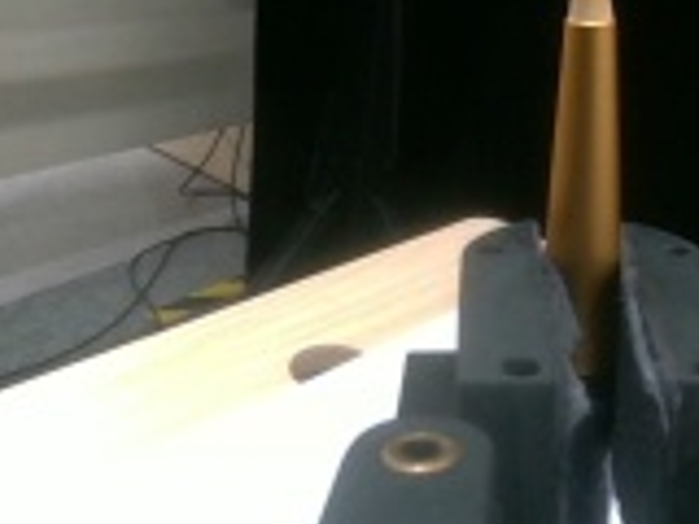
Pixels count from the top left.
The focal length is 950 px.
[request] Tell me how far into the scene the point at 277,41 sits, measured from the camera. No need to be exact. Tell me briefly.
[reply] Roughly 5ft from the viewpoint.
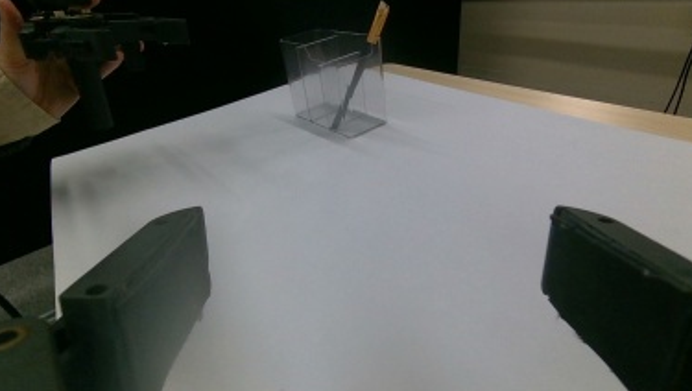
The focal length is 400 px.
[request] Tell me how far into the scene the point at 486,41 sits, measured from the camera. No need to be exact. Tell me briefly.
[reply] Roughly 5ft from the viewpoint.
